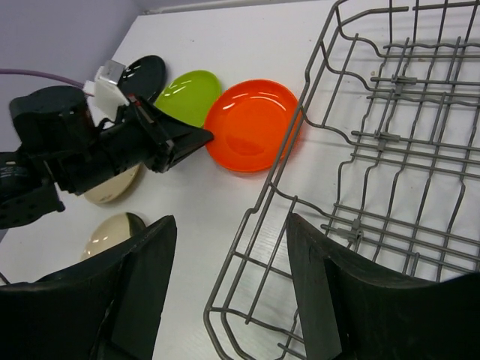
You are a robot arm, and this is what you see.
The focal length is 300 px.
Between the orange plate at pixel (249, 119) and the dish rack at pixel (380, 172), the object the gripper's fingertips would have to travel a shorter distance to reach is the dish rack.
Horizontal move in the image needed to bring the dish rack at pixel (380, 172) to the lime green plate at pixel (187, 99): left.
Along the image's vertical axis, the dish rack at pixel (380, 172) is displaced from the lime green plate at pixel (187, 99) in this direction: down.
Pushing the lime green plate at pixel (187, 99) to the dish rack at pixel (380, 172) moves it, in depth from the camera, closer
